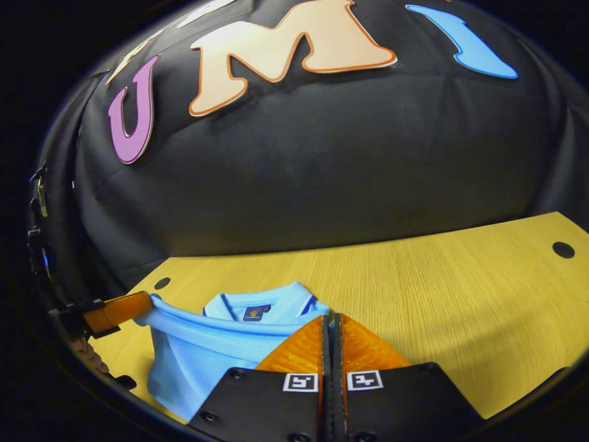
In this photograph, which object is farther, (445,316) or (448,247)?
(448,247)

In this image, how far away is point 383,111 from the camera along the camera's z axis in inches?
9.19

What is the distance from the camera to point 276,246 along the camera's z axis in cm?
38.6

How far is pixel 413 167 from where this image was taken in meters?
0.26

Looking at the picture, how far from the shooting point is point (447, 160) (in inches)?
9.37

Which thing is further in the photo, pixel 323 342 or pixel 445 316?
pixel 445 316

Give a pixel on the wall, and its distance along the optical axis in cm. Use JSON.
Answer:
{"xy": [331, 171], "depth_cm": 29.3}

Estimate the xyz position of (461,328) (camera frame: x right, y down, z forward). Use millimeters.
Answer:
(167, 130, 129)

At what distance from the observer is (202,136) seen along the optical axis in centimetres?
30.8

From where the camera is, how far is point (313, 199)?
0.32 metres

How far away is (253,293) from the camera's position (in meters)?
0.31

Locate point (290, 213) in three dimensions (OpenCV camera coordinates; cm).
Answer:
(-0.6, -1.4, 34.2)

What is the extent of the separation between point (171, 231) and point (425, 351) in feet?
1.74

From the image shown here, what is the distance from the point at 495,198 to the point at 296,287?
0.40 meters

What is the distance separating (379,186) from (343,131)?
0.362 ft

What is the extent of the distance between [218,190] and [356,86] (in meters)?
0.30

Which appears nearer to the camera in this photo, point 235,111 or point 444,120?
point 444,120

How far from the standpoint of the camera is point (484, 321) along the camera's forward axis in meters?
0.12

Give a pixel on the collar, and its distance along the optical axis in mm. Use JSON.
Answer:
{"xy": [269, 299], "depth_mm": 281}
